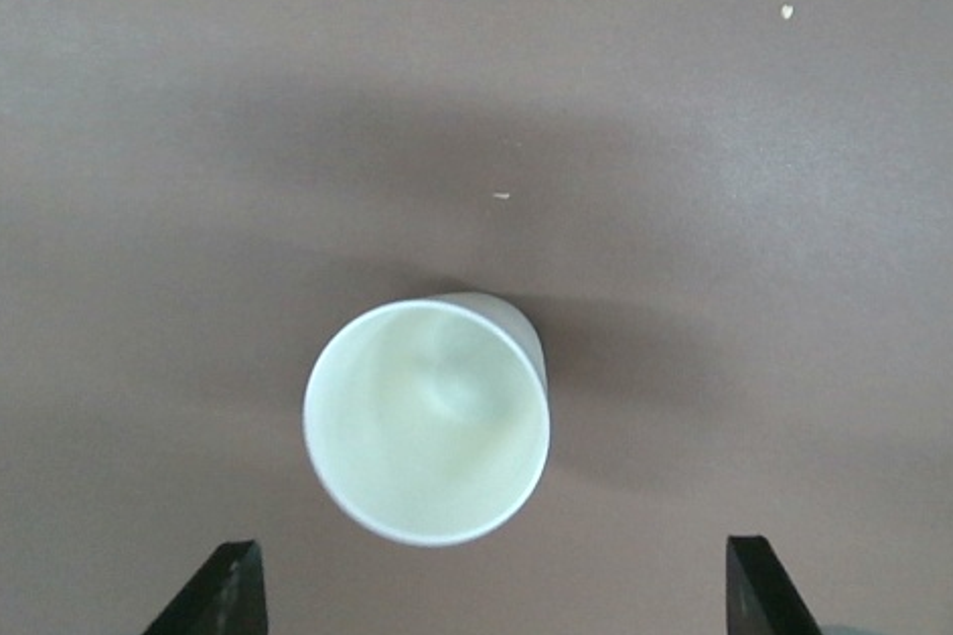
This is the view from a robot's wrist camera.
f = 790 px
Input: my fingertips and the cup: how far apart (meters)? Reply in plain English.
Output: Straight-line range from the fingertips to the cup: 0.15 metres.
